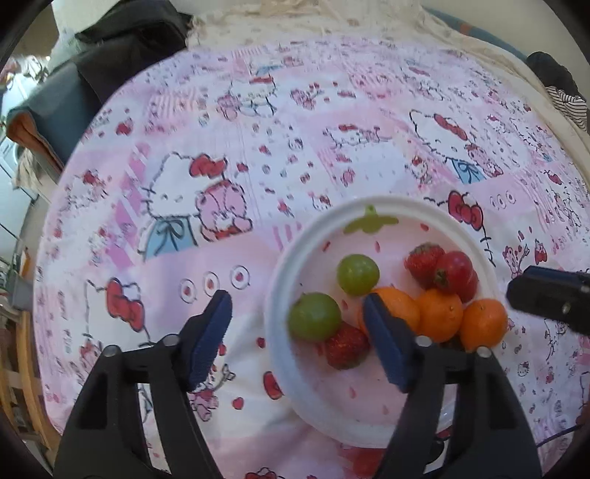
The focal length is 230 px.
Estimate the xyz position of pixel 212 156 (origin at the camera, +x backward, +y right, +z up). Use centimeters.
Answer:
(-22.0, -9.0, 8.6)

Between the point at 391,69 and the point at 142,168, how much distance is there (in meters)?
0.450

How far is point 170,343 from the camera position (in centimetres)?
6.9

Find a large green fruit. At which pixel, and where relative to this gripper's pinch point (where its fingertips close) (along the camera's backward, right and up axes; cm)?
(314, 321), offset (-0.3, 1.1, -1.8)

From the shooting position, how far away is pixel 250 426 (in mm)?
110

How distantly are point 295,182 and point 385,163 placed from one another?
0.312 feet

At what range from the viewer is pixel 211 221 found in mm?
172

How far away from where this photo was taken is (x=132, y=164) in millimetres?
201

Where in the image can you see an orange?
(484,324)

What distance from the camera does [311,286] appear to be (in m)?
0.164

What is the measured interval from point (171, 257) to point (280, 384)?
124mm

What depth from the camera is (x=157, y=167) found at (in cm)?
21.0

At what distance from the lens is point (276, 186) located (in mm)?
198

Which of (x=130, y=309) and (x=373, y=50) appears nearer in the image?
(x=130, y=309)

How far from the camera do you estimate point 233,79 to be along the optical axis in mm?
318

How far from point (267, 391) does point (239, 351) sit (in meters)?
0.034

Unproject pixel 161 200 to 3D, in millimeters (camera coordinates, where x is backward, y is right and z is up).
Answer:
(-192, -132, 35)

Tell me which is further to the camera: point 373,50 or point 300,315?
point 373,50

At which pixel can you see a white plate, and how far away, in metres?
[369,208], 0.181 metres

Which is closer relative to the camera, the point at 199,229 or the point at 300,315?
the point at 300,315
